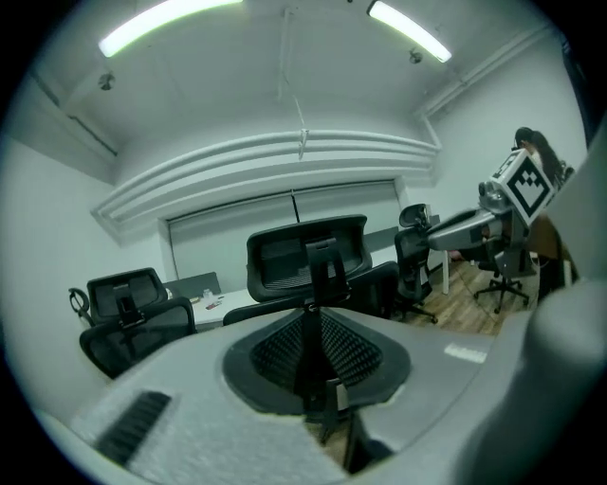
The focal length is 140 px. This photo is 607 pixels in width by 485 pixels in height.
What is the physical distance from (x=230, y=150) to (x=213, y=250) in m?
1.137

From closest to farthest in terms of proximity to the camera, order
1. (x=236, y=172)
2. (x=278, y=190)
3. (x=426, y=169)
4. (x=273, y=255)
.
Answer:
1. (x=273, y=255)
2. (x=236, y=172)
3. (x=278, y=190)
4. (x=426, y=169)

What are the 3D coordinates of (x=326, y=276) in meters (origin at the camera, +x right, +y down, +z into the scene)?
(0.036, 0.060, 0.241)

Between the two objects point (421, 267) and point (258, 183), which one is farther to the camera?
point (258, 183)

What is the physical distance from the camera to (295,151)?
124.9 centimetres

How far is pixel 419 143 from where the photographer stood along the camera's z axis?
4.403 ft

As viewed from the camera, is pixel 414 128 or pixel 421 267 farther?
pixel 414 128

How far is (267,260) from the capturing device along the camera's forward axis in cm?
30.6

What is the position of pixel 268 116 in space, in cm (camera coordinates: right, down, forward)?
(-47.4, -160.1, 145.8)

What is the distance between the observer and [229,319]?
283mm

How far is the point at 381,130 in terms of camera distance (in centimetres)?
175.7

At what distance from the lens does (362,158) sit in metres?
1.628

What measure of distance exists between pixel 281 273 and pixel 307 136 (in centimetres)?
123.7

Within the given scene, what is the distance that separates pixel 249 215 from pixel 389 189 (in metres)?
2.129

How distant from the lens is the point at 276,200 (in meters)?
1.712

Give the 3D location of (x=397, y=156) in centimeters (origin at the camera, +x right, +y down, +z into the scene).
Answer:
(139.3, -129.1, 176.3)

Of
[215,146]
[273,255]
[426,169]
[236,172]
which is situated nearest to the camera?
[273,255]

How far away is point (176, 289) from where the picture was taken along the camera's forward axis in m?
1.145

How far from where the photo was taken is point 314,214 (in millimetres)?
1798

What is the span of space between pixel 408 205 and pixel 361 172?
0.928 meters

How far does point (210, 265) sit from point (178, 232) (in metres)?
0.601

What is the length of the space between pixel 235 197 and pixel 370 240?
167.8 centimetres

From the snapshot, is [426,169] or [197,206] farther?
[426,169]
